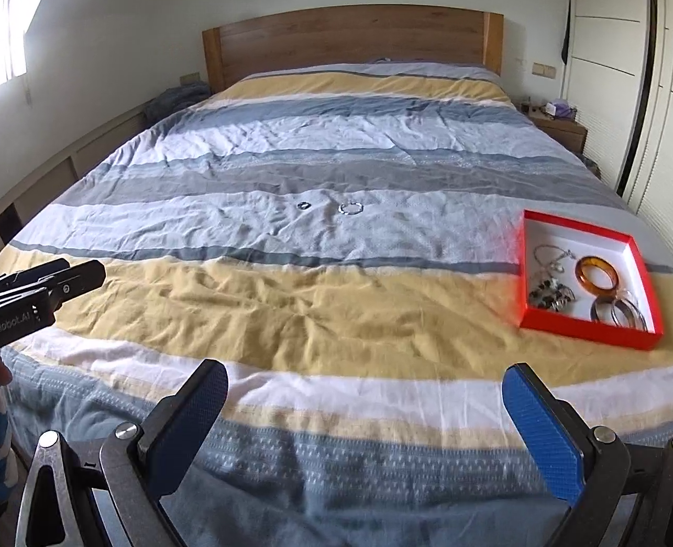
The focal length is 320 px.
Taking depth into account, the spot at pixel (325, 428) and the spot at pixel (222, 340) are 157 millimeters apart.
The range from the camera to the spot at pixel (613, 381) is 237 millimeters.
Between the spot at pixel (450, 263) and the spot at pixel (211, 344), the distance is 313 millimeters.
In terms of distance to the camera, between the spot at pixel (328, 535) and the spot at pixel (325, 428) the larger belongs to the spot at pixel (325, 428).
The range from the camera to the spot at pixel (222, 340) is 341 millimeters.
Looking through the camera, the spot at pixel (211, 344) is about 338 millimeters away.
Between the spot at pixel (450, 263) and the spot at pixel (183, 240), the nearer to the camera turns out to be the spot at pixel (450, 263).
